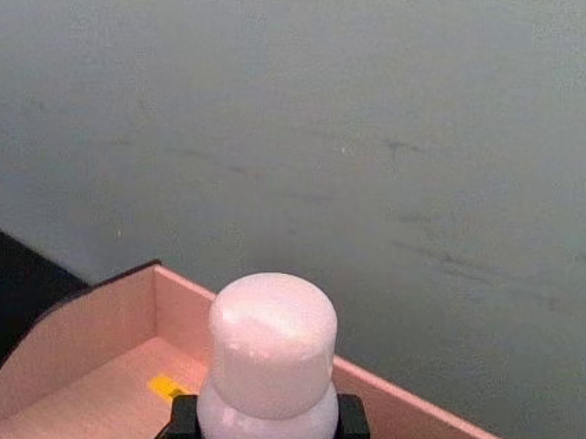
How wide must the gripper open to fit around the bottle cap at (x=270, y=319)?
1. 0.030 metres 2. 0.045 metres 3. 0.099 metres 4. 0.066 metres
1. 0.030 metres
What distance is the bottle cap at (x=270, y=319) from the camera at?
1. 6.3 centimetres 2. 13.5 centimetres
2. 13.5 centimetres
